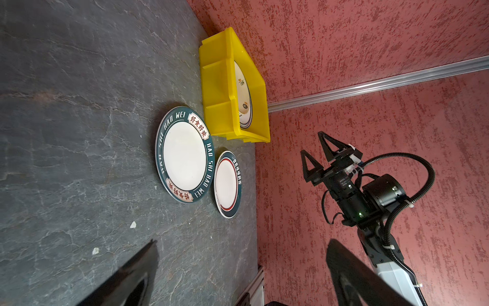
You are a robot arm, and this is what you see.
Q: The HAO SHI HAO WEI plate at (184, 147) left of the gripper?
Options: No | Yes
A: Yes
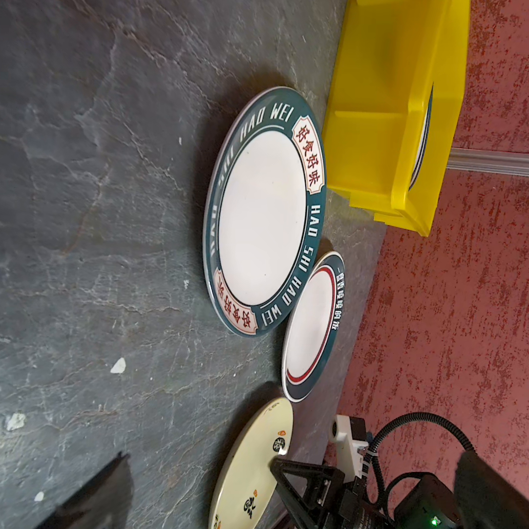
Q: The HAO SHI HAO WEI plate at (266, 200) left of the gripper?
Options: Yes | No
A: Yes
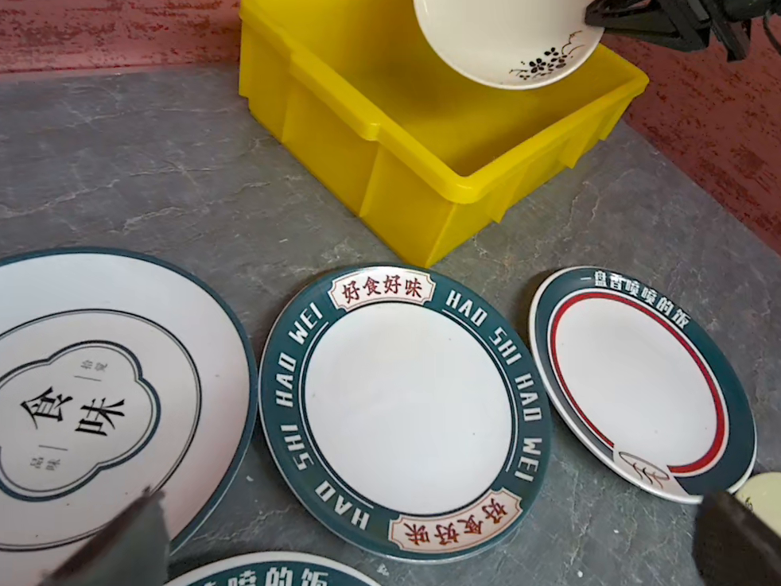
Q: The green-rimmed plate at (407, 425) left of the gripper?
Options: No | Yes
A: Yes
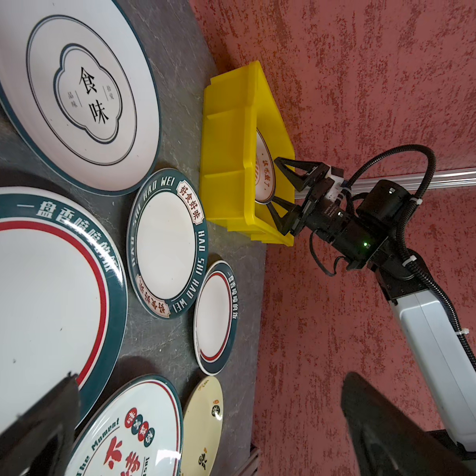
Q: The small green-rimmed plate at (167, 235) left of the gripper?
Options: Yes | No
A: Yes
